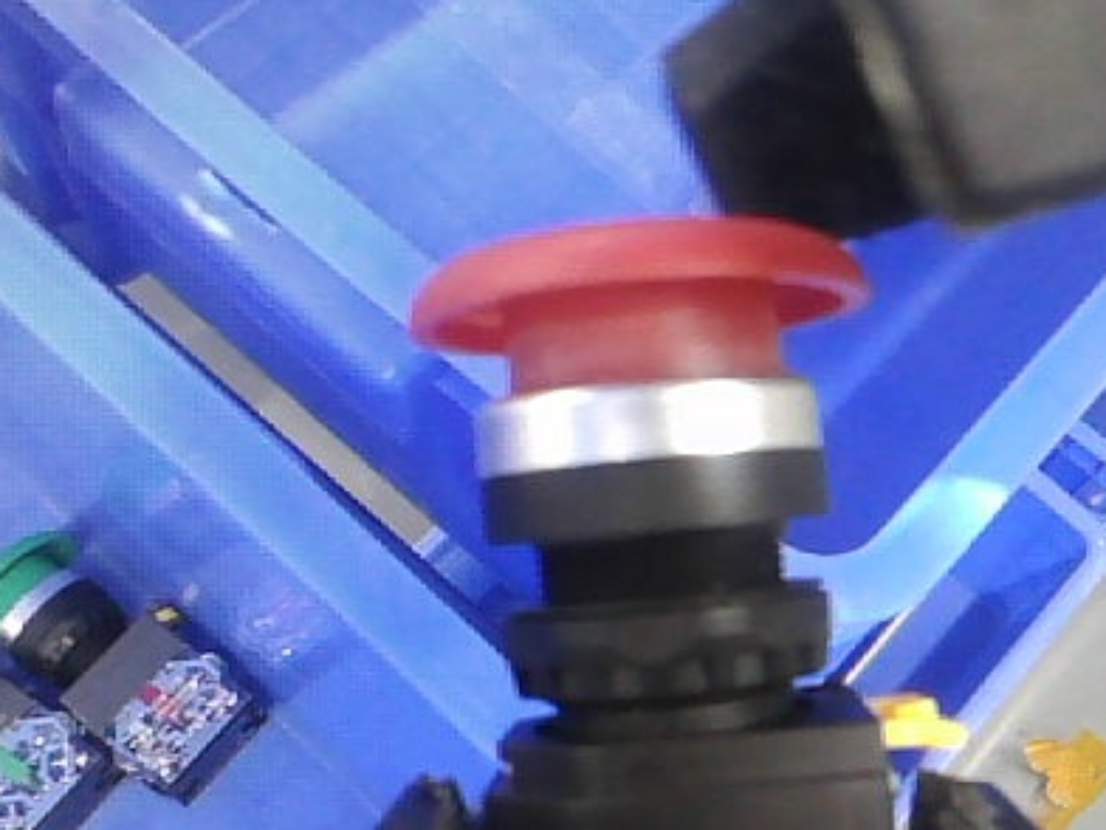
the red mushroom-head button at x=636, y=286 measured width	1.2 centimetres
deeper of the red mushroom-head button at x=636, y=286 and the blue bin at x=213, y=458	the blue bin
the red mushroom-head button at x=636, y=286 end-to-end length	3.6 centimetres
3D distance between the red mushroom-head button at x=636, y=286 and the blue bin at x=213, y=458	18.0 centimetres
